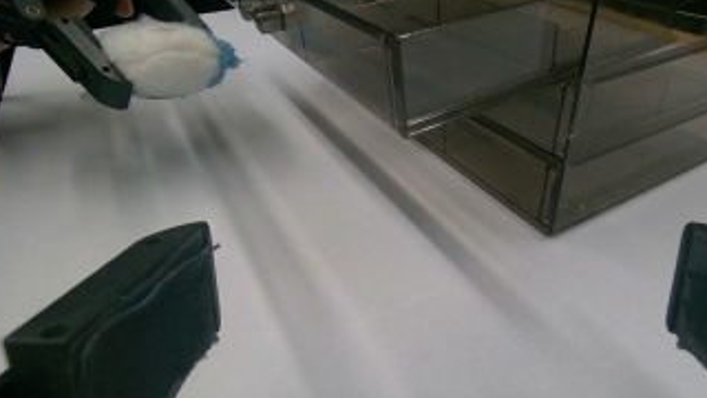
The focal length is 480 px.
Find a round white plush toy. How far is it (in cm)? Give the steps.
Location: (173, 58)
Opposite edges: (119, 69), (221, 40)
Size in the image = √((221 − 119)² + (69 − 40)²) = 106 px
Actual size ≈ 4.7 cm
Depth = focal length × actual size / size in the image = 480 × 4.7 / 106 = 21.3 cm
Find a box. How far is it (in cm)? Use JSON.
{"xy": [555, 58], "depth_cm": 17.2}
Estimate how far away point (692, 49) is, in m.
0.19
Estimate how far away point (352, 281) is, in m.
0.19
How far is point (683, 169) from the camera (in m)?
0.24
